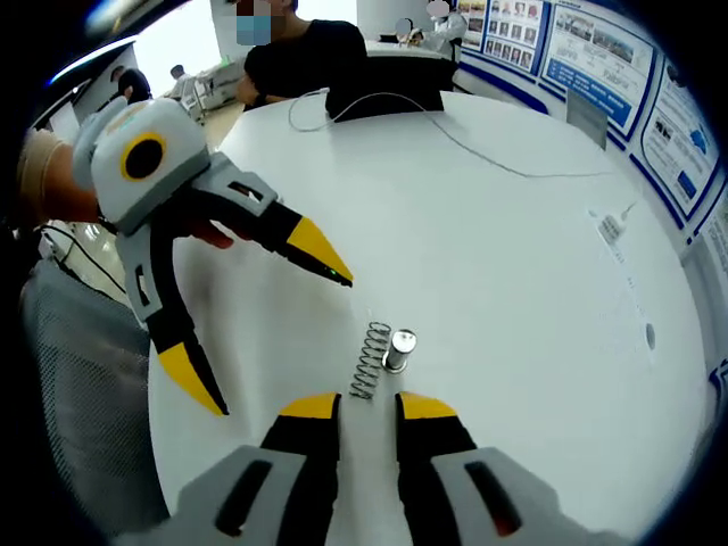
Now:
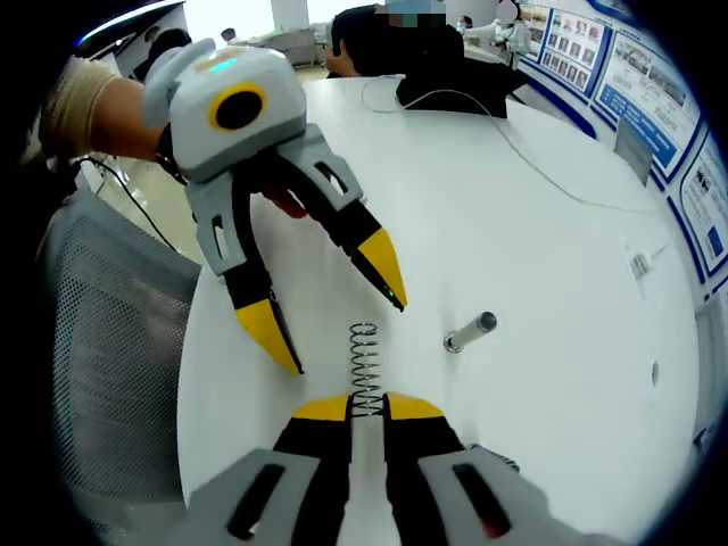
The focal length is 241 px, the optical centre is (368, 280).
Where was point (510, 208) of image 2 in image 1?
[450, 201]
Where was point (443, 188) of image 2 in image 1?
[372, 195]
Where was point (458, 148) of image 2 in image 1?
[390, 150]
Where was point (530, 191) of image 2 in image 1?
[473, 178]
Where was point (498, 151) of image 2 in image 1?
[434, 145]
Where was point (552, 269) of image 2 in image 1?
[507, 256]
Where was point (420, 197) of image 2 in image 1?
[348, 210]
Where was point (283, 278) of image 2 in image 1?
[220, 319]
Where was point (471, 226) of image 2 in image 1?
[406, 230]
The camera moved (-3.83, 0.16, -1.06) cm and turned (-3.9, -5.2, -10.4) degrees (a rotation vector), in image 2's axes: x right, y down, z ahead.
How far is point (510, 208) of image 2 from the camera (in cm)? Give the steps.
In image 1: (450, 201)
Lens distortion: too large to triangulate
Depth ≈ 23.0 cm
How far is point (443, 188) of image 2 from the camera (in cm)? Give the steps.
In image 1: (372, 195)
Lens distortion: too large to triangulate
Depth ≈ 23.9 cm
